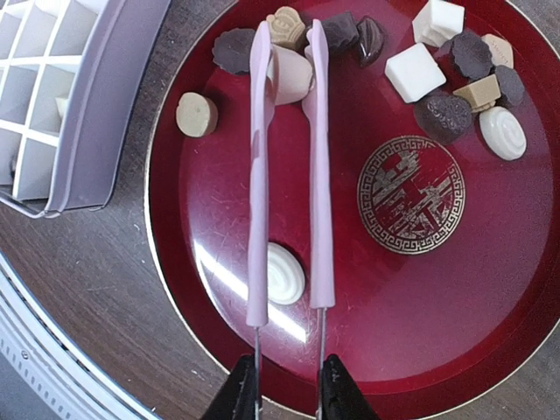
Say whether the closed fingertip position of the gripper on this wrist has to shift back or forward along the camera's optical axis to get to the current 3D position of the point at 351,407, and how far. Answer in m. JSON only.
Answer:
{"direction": "back", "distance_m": 0.032}

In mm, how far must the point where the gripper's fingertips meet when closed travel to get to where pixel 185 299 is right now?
90

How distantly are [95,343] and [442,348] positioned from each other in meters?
0.266

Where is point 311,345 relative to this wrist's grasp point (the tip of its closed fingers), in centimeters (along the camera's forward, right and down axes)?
(8.3, 1.5, 3.3)

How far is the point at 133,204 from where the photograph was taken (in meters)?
0.179

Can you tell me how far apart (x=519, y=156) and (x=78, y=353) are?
1.217 ft

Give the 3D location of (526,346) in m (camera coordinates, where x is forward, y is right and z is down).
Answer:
(0.147, 0.174, 0.100)

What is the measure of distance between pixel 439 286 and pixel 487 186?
0.071 metres

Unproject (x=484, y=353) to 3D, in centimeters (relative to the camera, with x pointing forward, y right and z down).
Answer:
(16.7, 14.8, 10.8)

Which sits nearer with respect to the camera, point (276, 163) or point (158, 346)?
point (276, 163)

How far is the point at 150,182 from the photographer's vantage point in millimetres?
149

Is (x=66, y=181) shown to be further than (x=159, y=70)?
No

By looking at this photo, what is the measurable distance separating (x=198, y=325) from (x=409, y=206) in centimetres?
14.1

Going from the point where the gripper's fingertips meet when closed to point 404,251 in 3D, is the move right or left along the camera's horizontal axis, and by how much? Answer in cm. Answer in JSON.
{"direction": "right", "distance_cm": 7.0}

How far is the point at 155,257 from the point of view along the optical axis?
15.1 cm

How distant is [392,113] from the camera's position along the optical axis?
0.522ft

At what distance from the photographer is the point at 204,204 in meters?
0.171

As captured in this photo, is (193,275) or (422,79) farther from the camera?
(193,275)

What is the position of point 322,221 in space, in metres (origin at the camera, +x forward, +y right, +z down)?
(0.091, 0.012, 0.004)

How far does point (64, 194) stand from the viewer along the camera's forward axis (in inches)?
5.19

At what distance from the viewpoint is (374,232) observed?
165 mm

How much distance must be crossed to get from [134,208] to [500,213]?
241 millimetres

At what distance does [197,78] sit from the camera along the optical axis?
154 millimetres

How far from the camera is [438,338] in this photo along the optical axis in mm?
170

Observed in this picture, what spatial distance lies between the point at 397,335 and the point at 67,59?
0.262 metres
